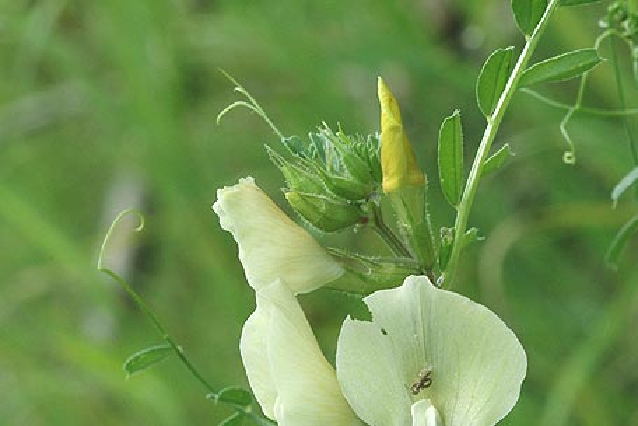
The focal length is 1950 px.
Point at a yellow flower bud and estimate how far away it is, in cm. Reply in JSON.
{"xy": [396, 146], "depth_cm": 23.6}
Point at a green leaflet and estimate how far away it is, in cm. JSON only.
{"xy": [452, 159], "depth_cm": 23.7}
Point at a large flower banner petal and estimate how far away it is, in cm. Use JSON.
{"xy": [430, 365], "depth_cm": 23.6}
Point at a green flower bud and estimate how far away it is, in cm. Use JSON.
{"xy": [325, 210], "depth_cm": 24.1}
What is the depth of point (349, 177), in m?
0.242
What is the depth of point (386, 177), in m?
0.237
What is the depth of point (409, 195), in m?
0.236
